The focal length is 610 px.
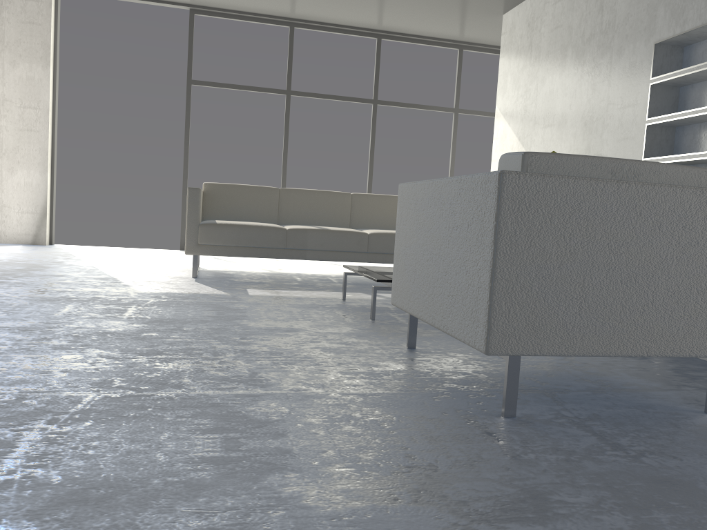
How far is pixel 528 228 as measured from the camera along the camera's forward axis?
1.44 meters

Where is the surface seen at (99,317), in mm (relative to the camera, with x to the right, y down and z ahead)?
(-1021, 209, 2458)

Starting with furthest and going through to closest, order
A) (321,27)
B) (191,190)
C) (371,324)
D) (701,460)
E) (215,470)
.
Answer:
(321,27) > (191,190) > (371,324) > (701,460) > (215,470)

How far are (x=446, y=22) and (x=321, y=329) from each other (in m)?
4.77

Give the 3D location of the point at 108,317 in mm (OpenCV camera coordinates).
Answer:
(-990, 210, 2469)

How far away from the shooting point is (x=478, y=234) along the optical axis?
59.7 inches

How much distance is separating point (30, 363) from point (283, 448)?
918mm

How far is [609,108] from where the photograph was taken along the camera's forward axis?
425cm

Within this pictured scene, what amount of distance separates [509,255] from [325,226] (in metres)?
3.41

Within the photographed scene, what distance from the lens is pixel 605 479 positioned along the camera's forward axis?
115 centimetres

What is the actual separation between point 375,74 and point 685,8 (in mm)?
3611

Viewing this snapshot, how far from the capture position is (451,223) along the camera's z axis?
1689mm

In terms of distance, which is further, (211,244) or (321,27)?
(321,27)

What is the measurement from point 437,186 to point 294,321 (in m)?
1.08

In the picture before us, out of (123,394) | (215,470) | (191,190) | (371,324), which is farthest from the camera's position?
(191,190)

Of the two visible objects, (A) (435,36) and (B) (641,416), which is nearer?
(B) (641,416)

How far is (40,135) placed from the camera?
5882 millimetres

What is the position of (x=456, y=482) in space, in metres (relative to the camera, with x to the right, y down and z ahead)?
(0.18, 0.39, 1.10)

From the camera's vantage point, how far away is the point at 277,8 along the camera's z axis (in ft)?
20.2

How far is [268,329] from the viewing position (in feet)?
7.93

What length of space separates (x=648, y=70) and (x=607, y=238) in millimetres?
2952

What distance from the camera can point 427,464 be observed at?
1.18 meters

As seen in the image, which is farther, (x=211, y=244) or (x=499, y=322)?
(x=211, y=244)
